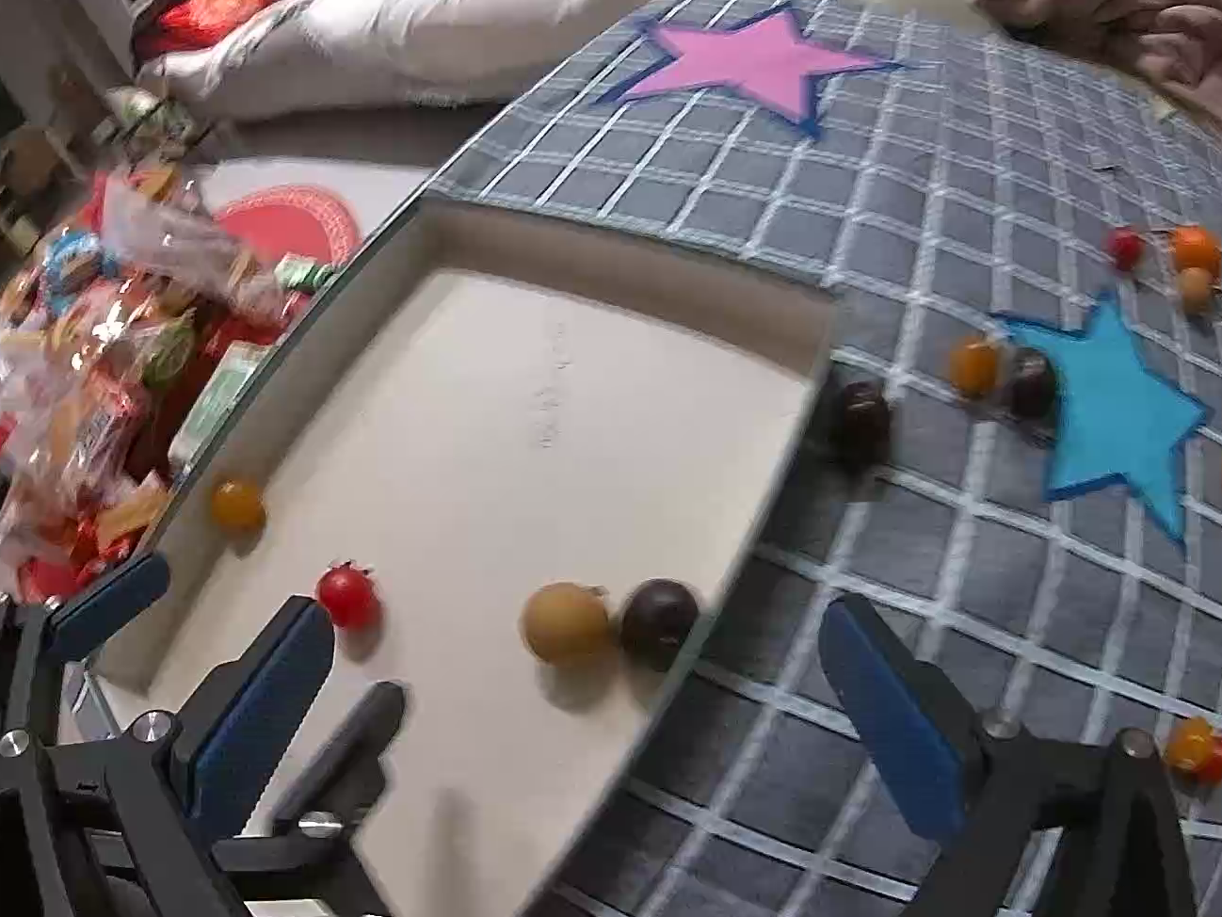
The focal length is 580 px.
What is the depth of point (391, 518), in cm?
21.5
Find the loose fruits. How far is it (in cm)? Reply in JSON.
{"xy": [978, 366], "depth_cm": 17.4}
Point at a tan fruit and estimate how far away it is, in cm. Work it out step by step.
Location: (565, 623)
Opposite edges: (520, 631), (612, 620)
Size in the image = sqrt((612 - 520)^2 + (631 - 620)^2) = 93 px
Real size ≈ 2.7 cm
Distance = focal length * real size / size in the image = 580 * 2.7 / 93 = 16.8 cm
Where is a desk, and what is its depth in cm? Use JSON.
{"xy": [917, 565], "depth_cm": 16.2}
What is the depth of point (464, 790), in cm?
15.9
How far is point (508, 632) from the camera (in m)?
0.182
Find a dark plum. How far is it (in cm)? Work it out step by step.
Location: (659, 623)
Opposite edges: (623, 603), (687, 638)
Size in the image = sqrt((687 - 623)^2 + (638 - 603)^2) = 73 px
Real size ≈ 2.1 cm
Distance = focal length * real size / size in the image = 580 * 2.1 / 73 = 16.7 cm
